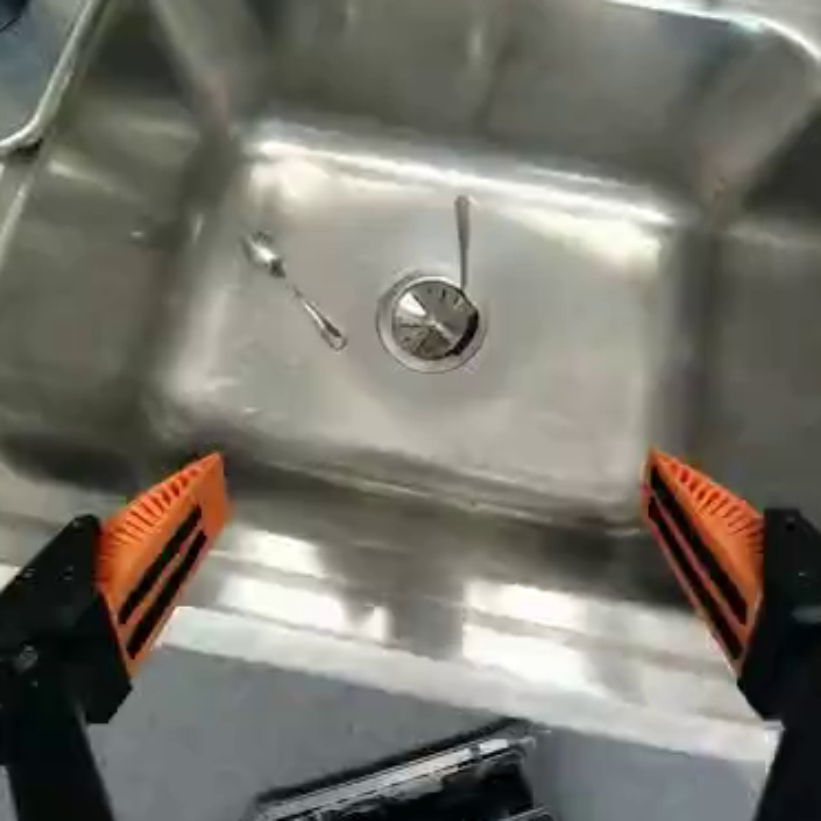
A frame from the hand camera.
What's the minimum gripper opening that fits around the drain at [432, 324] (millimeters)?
81 millimeters
